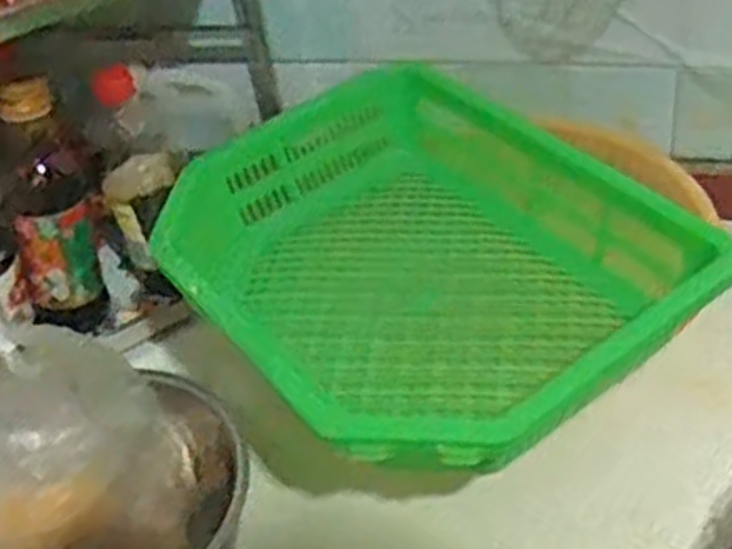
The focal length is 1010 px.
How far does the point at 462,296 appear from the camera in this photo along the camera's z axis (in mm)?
745

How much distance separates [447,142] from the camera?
32.39 inches

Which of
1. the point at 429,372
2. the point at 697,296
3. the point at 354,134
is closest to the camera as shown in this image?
the point at 697,296

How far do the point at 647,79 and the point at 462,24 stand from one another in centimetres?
17.0

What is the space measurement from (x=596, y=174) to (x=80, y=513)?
1.351 ft

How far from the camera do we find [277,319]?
73.8 cm

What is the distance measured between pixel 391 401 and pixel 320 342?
0.077m

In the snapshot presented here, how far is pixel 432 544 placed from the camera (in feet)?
2.331

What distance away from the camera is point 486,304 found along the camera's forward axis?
0.733 metres

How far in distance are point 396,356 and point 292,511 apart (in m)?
0.135

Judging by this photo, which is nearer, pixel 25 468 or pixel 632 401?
pixel 25 468

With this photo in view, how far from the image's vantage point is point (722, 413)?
787mm

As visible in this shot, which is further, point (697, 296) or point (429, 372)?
point (429, 372)

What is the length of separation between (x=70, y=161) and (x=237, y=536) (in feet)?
1.061

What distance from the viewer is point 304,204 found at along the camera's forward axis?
32.63 inches

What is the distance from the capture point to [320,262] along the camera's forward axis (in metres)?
0.783

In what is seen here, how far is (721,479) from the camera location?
0.734 metres

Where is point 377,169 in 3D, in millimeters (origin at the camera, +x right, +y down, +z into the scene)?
(10, -89, 847)

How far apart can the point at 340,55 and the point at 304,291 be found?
0.259 m

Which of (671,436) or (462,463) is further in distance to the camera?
(671,436)

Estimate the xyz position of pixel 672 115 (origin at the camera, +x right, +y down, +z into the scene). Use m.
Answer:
(0.275, -0.142, 0.889)

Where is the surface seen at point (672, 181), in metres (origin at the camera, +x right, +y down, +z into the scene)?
(0.264, -0.080, 0.856)

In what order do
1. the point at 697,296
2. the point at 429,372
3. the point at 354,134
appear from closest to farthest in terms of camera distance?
the point at 697,296 → the point at 429,372 → the point at 354,134
